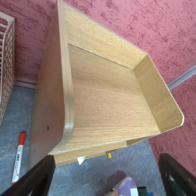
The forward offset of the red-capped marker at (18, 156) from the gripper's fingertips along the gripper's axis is 17.8 centimeters.
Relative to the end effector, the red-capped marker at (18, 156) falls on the left.
